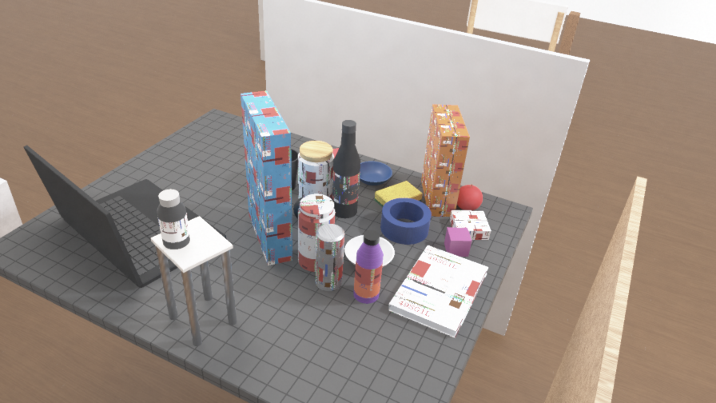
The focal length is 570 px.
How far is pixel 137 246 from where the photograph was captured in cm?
118.2

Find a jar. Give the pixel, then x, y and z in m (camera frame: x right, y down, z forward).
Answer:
(315, 169), at (-0.094, -0.071, 1.264)

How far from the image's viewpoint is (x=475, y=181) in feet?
5.828

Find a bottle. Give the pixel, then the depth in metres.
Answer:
[346,173], 1.248 metres

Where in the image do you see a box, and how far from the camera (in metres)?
[471,223], 1.287 metres

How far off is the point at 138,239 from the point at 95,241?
0.277ft

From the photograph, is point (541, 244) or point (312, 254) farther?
point (541, 244)

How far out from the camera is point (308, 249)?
113.0 centimetres

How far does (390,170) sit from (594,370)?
71.5 centimetres

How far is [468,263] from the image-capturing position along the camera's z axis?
1191 millimetres

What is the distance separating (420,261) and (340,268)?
7.24 inches

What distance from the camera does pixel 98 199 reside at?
51.39 inches

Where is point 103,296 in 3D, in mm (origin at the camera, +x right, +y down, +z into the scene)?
(-481, 179, 1084)

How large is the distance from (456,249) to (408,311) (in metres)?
0.215

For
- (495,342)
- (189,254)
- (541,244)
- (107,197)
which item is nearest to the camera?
(189,254)

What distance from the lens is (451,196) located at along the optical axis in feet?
4.304

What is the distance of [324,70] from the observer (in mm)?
1823

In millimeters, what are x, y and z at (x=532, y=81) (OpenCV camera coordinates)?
(468, -320, 1538)

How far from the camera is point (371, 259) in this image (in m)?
1.044

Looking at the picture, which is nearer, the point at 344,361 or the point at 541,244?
the point at 344,361
